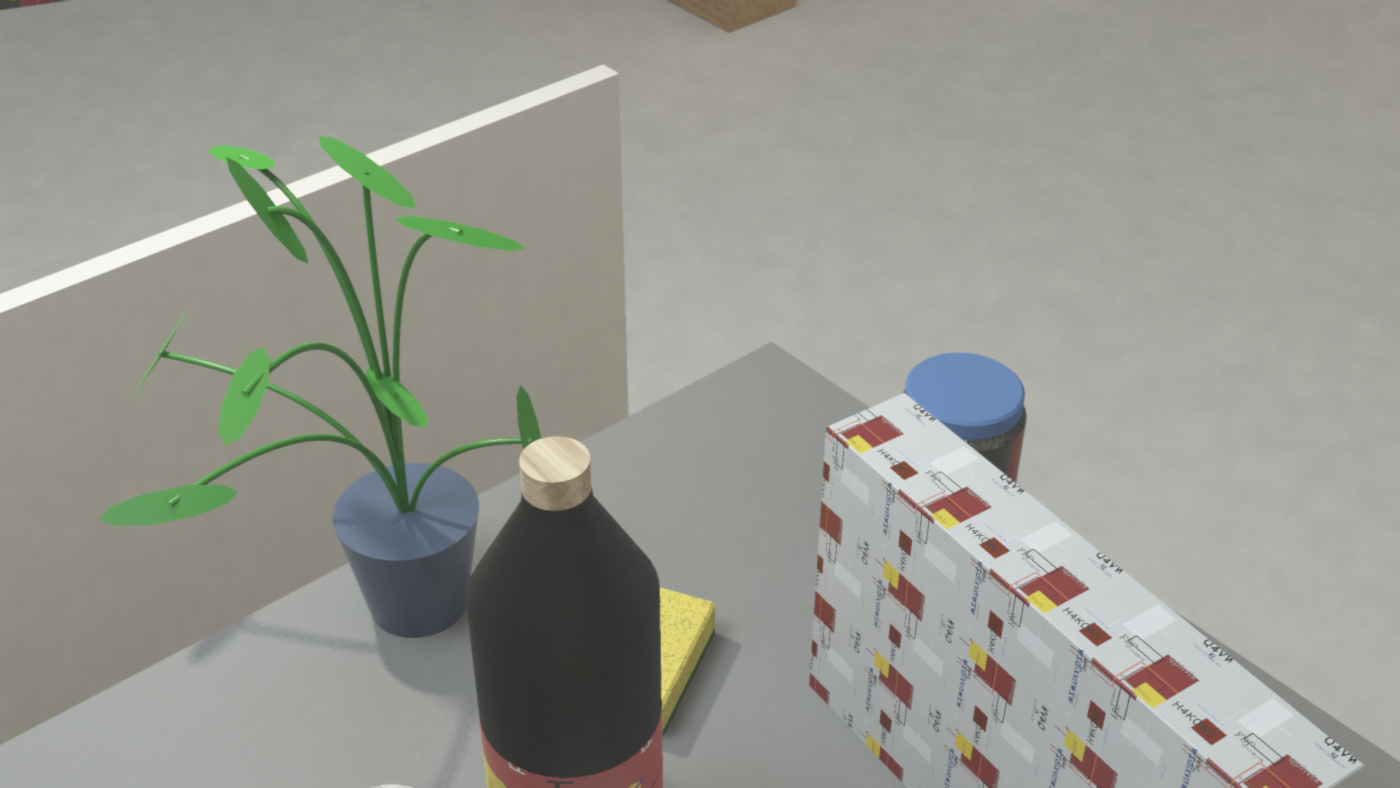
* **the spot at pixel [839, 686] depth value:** 989 mm
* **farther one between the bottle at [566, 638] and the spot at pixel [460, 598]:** the spot at pixel [460, 598]
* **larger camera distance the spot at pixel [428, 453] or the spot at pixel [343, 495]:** the spot at pixel [428, 453]
